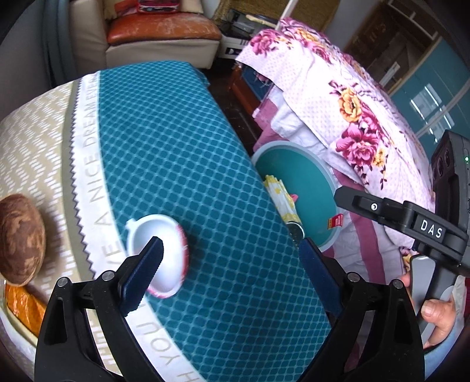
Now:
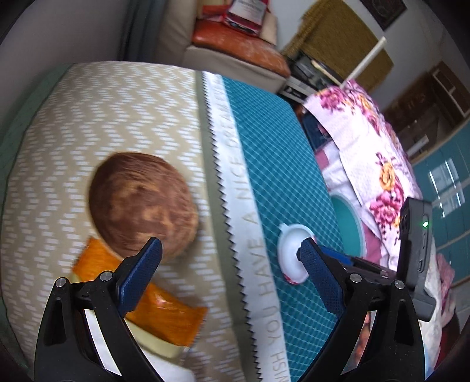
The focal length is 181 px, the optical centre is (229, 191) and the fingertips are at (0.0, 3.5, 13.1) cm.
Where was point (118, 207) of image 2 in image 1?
[12, 242]
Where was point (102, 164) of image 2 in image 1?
out of view
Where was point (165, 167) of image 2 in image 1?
[24, 199]
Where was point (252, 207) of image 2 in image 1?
[105, 206]
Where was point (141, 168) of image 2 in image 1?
[15, 206]
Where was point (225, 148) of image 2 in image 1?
[82, 150]
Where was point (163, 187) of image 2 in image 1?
[31, 215]
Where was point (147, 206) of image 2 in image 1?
[28, 235]
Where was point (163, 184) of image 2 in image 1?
[30, 212]
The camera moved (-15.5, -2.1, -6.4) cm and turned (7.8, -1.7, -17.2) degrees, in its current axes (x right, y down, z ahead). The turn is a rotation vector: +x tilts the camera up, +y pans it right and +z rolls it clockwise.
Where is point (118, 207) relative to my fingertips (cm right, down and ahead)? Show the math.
Same point in image 1: (12, 242)
Lens distortion: too large to triangulate
Estimated depth ≈ 14.5 cm
Right of the camera ≈ -10.4 cm
Down from the camera ≈ 1.4 cm
Offset = (right, down, depth) − fingertips = (-10.4, 1.4, 14.5) − (0.0, 3.5, 13.1) = (-10.4, -2.1, 1.4) cm
Between the fingers? no
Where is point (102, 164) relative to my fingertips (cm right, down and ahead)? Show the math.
Same point in image 1: out of view, so can't triangulate
Estimated depth ≈ 12.4 cm
Right of the camera ≈ -10.8 cm
Down from the camera ≈ -2.3 cm
Offset = (right, down, depth) − fingertips = (-10.8, -2.3, 12.4) − (0.0, 3.5, 13.1) = (-10.8, -5.8, -0.7) cm
Between the fingers? no
